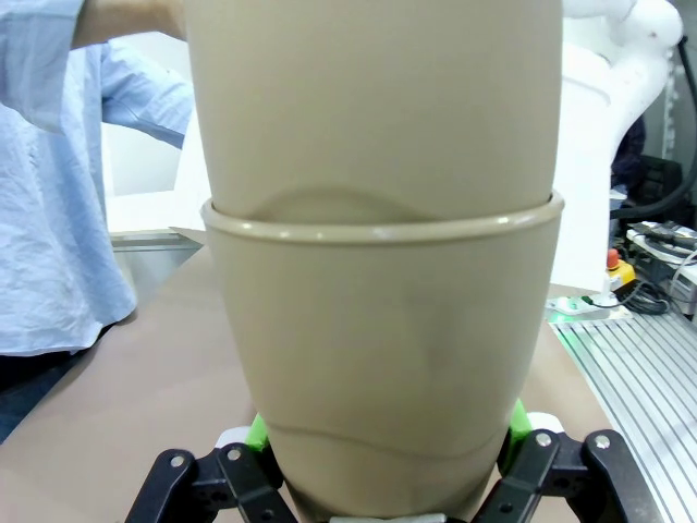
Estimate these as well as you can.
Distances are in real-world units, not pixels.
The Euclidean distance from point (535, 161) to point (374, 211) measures 30 millimetres.
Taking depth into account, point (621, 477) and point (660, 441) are 541 millimetres apart.
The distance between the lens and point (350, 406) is 74 millimetres.
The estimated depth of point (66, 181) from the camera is 389 millimetres.
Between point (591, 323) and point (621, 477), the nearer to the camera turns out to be point (621, 477).
